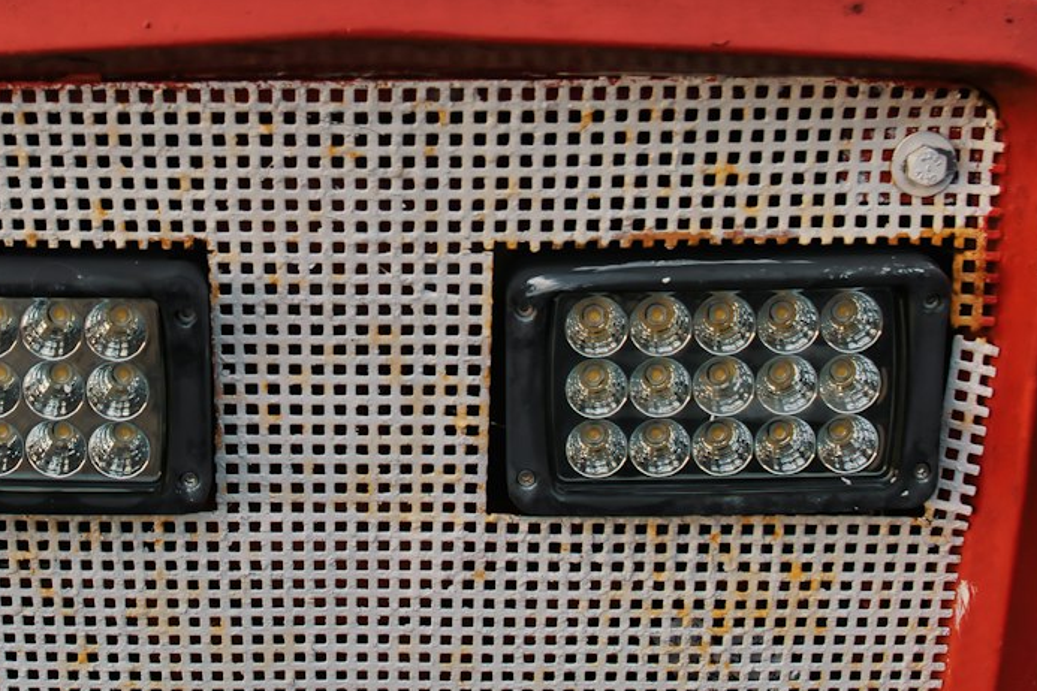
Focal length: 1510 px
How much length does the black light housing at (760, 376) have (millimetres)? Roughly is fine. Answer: 210 mm
